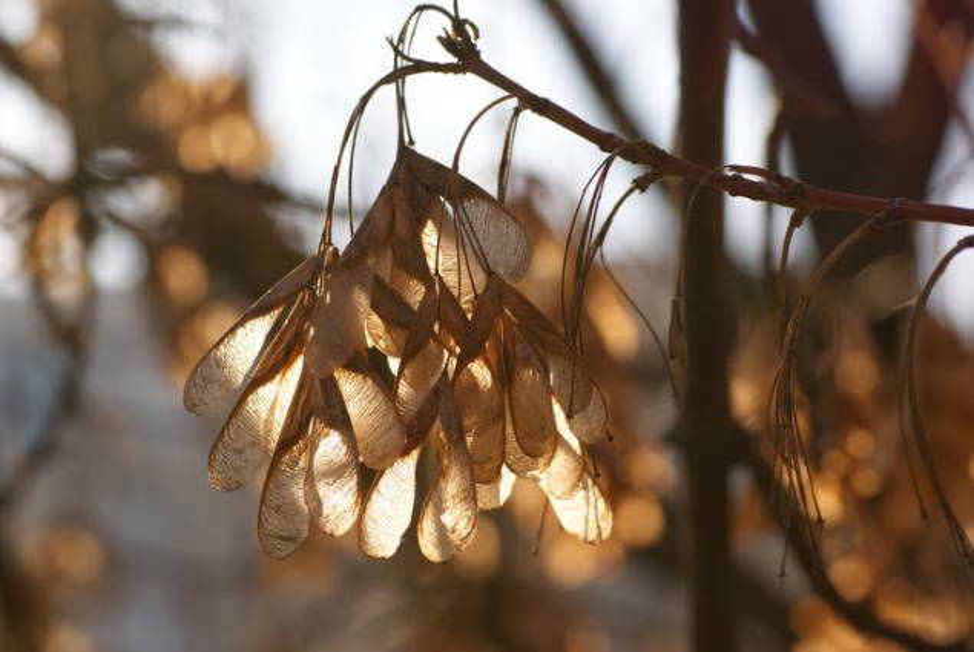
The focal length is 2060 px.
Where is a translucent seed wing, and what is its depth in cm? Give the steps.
Position in the image: (456, 473)
Opposite edges: (444, 381), (463, 548)
Size in the image = √((463 − 444)² + (548 − 381)²) = 168 px
True size ≈ 3.2 cm
Depth = focal length × true size ÷ size in the image = 2060 × 3.2 ÷ 168 = 39.2 cm
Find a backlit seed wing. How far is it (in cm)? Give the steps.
Position in the image: (287, 482)
Opposite edges: (276, 557), (302, 376)
Size in the image = √((302 − 276)² + (557 − 376)²) = 183 px
True size ≈ 3.6 cm
Depth = focal length × true size ÷ size in the image = 2060 × 3.6 ÷ 183 = 40.5 cm
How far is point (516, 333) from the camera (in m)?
0.406
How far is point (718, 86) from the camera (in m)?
0.524
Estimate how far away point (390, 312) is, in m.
0.403
